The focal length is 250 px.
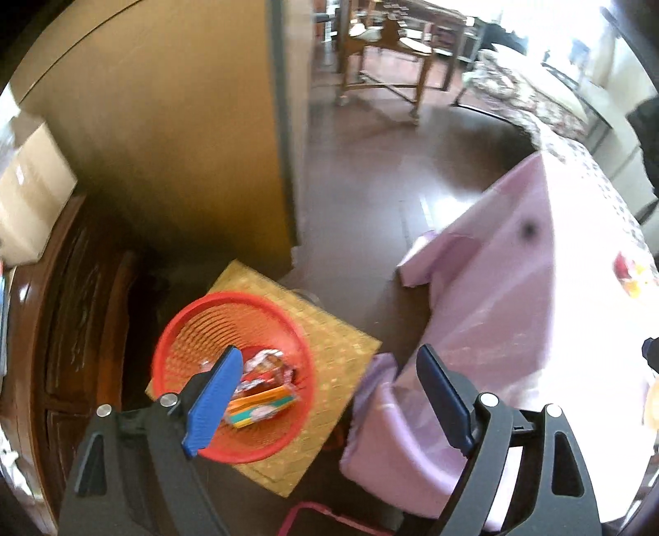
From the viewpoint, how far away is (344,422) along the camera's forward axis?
1.657 feet

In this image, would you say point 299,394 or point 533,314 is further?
point 299,394

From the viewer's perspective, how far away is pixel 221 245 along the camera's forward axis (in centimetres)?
58.0

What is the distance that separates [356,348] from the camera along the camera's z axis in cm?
45.6

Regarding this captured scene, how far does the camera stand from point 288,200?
1.526ft

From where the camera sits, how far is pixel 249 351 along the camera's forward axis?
1.421 feet

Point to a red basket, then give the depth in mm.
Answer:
(199, 337), 331 mm

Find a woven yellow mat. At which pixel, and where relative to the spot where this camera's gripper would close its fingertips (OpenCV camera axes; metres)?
(329,363), offset (-0.002, 0.114, 0.312)

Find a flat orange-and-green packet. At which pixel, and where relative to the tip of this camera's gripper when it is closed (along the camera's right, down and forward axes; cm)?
[263, 405], offset (-9.5, 14.3, 19.0)

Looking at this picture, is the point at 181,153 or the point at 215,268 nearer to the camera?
the point at 181,153

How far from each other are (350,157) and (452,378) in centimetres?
100.1

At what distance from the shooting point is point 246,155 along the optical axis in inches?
13.99

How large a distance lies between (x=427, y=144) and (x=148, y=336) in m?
1.35

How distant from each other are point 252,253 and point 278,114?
1.266ft

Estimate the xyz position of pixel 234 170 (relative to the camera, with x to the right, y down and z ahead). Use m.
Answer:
(-0.163, -0.187, 0.381)

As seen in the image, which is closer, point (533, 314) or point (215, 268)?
point (533, 314)

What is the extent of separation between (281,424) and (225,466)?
0.37 meters

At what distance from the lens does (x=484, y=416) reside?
63mm

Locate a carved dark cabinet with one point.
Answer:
(66, 330)

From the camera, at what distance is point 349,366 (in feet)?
1.45

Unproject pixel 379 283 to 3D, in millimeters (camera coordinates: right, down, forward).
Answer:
(135, 8, 699)
